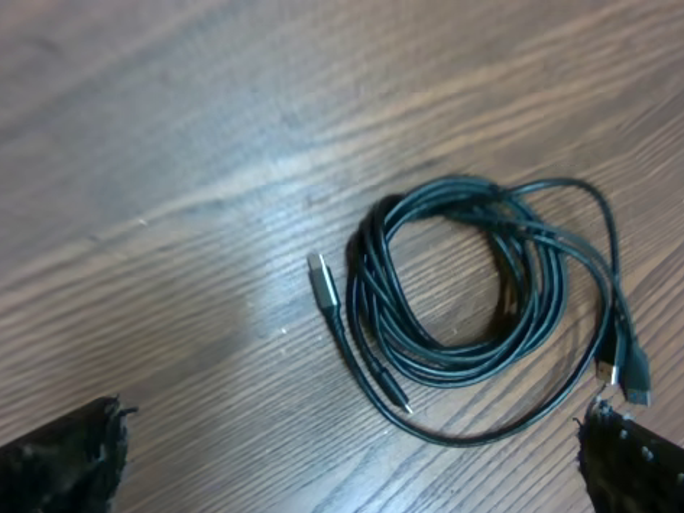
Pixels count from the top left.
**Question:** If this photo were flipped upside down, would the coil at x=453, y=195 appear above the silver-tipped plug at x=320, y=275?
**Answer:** no

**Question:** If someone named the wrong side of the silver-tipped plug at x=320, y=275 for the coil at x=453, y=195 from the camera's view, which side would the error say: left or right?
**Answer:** left

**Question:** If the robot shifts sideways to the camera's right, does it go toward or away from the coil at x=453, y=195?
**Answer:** toward

